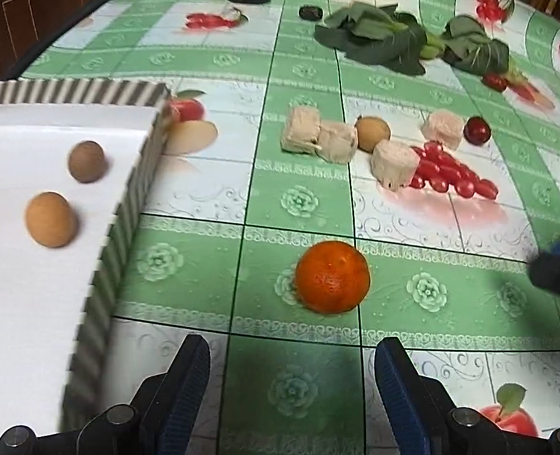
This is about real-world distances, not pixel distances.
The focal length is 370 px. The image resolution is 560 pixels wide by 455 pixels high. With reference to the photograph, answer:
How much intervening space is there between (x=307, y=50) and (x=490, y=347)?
0.295 metres

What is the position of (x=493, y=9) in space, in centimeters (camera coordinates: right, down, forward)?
(33.1, -35.5, 43.8)

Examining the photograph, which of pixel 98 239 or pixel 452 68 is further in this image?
pixel 452 68

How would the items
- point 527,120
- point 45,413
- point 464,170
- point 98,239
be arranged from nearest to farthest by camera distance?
point 45,413 < point 98,239 < point 464,170 < point 527,120

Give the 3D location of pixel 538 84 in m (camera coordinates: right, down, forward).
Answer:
(0.362, -0.212, 0.402)

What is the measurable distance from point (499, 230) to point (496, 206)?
0.022 metres

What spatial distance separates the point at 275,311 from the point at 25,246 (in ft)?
0.446

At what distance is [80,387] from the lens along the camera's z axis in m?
0.109

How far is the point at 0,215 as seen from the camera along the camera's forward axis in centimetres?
17.0

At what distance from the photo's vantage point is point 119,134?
0.221 metres

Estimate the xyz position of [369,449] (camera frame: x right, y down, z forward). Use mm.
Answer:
(36, 89, 126)

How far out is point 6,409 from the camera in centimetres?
11.3

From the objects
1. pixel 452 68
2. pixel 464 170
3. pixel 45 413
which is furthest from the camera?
pixel 452 68

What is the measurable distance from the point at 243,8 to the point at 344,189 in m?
0.313

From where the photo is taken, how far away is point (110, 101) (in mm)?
209

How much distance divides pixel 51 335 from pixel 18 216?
0.079 metres

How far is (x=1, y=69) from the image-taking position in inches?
39.66

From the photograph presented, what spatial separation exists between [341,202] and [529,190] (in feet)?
0.544

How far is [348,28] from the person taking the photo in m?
0.334

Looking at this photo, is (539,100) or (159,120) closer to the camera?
(159,120)

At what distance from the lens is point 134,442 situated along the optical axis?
64 mm

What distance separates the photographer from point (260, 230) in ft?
0.626

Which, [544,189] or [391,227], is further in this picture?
[544,189]
